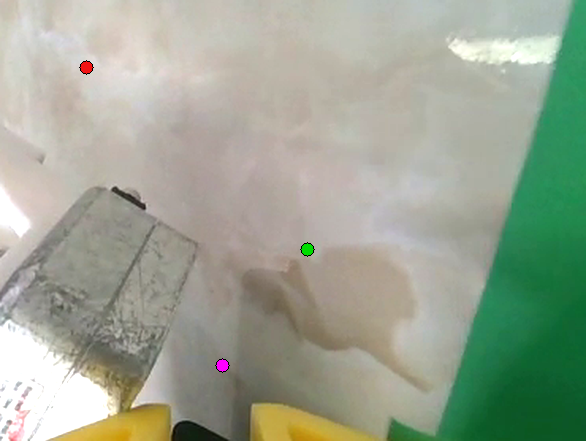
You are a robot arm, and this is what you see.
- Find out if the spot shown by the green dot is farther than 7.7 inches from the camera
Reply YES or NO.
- NO
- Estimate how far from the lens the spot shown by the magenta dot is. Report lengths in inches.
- It's 7 inches away.
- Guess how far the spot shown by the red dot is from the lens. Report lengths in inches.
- Somewhere near 8 inches.
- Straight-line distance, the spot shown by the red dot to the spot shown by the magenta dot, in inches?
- Looks like 4 inches.
